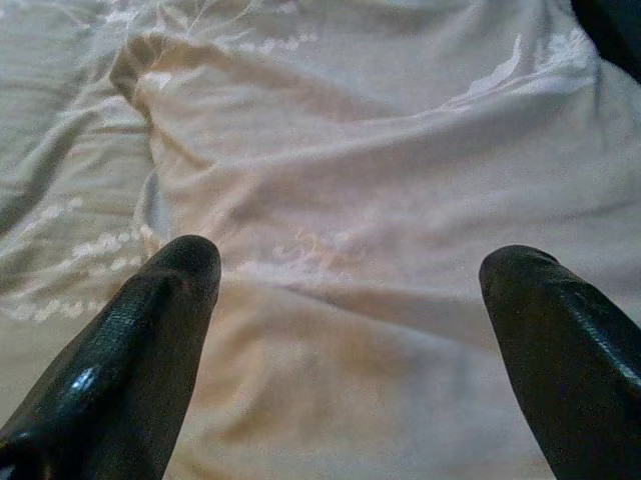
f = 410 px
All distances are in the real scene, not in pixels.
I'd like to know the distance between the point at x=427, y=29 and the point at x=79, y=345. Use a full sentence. distance from the point at x=427, y=29 to the point at x=79, y=345 is roughly 33.3 cm
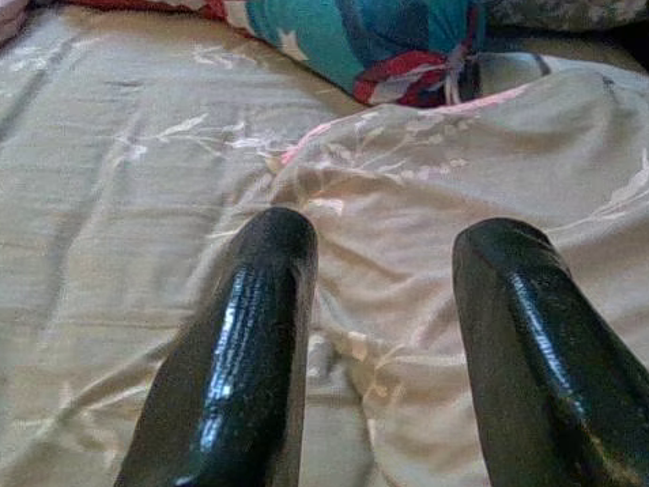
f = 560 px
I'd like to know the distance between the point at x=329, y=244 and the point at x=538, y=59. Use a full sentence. distance from the point at x=329, y=244 to the point at x=538, y=59 is roughly 46.8 cm
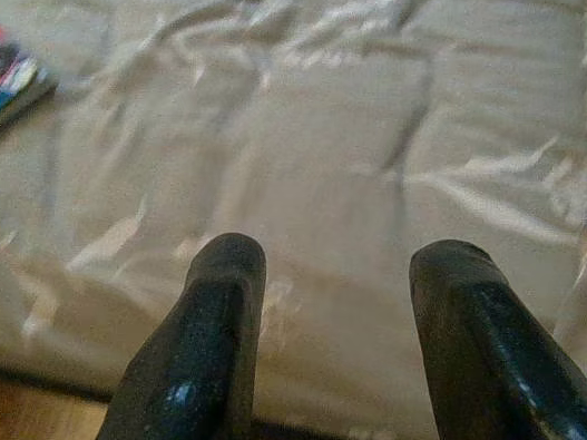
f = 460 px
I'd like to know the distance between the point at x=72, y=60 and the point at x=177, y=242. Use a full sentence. distance from the point at x=72, y=60 to the point at x=177, y=242 is roughly 20.1 cm
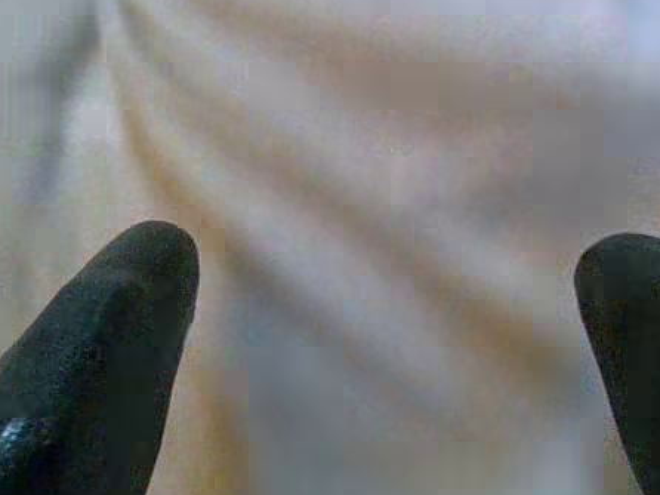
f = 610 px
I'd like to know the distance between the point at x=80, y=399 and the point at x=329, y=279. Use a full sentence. distance from the point at x=80, y=399 to the point at x=329, y=279 is roughly 6.9 cm
